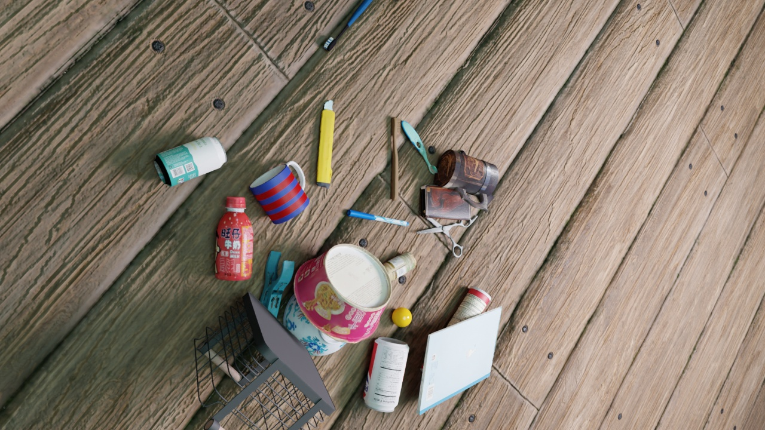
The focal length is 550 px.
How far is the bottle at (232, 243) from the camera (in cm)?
91.5
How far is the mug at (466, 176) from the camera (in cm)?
113.9
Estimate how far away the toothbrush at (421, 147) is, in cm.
112.7
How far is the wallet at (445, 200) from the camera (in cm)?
116.7
